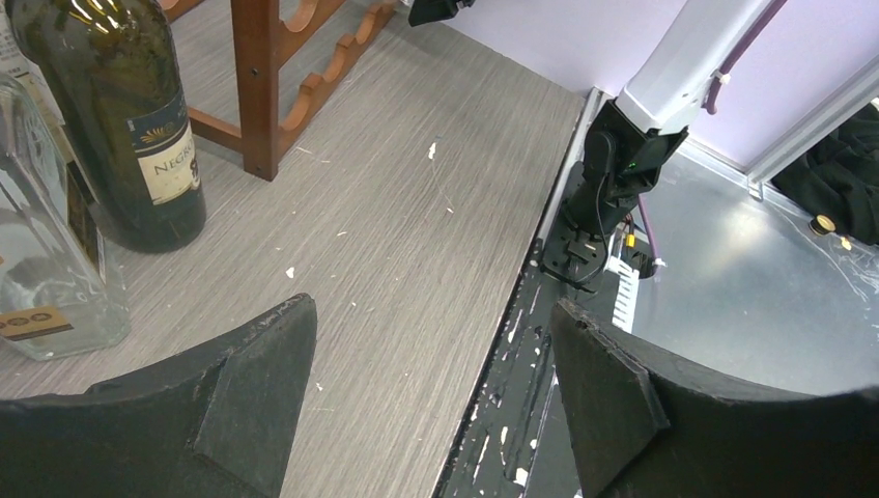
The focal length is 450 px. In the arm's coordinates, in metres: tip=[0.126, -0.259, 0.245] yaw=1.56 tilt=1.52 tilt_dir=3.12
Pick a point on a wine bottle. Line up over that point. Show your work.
Wine bottle: pixel (95, 44)
Going straight down, the gripper lands at: (350, 458)
Gap right in the picture ~ -0.174 m
Gap up in the picture ~ 0.150 m
Picture right, in the arm's axes = (cos(yaw), sin(yaw)) = (cos(1.56), sin(1.56)) = (0.011, 1.000)
Picture up, in the arm's axes = (-sin(yaw), cos(yaw)) = (-1.000, 0.011)
Move = gap right * picture right + gap up * picture up = -0.174 * (0.011, 1.000) + 0.150 * (-1.000, 0.011) = (-0.152, -0.172) m
Target = tip + move = (0.126, -0.259) + (-0.152, -0.172) = (-0.026, -0.431) m
Length of the move = sqrt((-0.152)**2 + (-0.172)**2) = 0.230 m
Already lined up (within 0.02 m)? 0.230 >= 0.02, so no
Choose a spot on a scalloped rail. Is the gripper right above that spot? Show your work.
Scalloped rail: pixel (318, 85)
Going straight down, the gripper lands at: (350, 458)
Gap right in the picture ~ -0.085 m
Gap up in the picture ~ 0.368 m
Picture right, in the arm's axes = (cos(yaw), sin(yaw)) = (cos(1.56), sin(1.56)) = (0.011, 1.000)
Picture up, in the arm's axes = (-sin(yaw), cos(yaw)) = (-1.000, 0.011)
Move = gap right * picture right + gap up * picture up = -0.085 * (0.011, 1.000) + 0.368 * (-1.000, 0.011) = (-0.369, -0.081) m
Target = tip + move = (0.126, -0.259) + (-0.369, -0.081) = (-0.243, -0.340) m
Length of the move = sqrt((-0.369)**2 + (-0.081)**2) = 0.378 m
Lined up (within 0.02 m)? 0.378 >= 0.02, so no
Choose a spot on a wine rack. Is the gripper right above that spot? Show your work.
Wine rack: pixel (266, 35)
Going straight down, the gripper lands at: (350, 458)
Gap right in the picture ~ -0.111 m
Gap up in the picture ~ 0.249 m
Picture right, in the arm's axes = (cos(yaw), sin(yaw)) = (cos(1.56), sin(1.56)) = (0.011, 1.000)
Picture up, in the arm's axes = (-sin(yaw), cos(yaw)) = (-1.000, 0.011)
Move = gap right * picture right + gap up * picture up = -0.111 * (0.011, 1.000) + 0.249 * (-1.000, 0.011) = (-0.250, -0.108) m
Target = tip + move = (0.126, -0.259) + (-0.250, -0.108) = (-0.124, -0.367) m
Length of the move = sqrt((-0.250)**2 + (-0.108)**2) = 0.272 m
Lined up (within 0.02 m)? 0.272 >= 0.02, so no
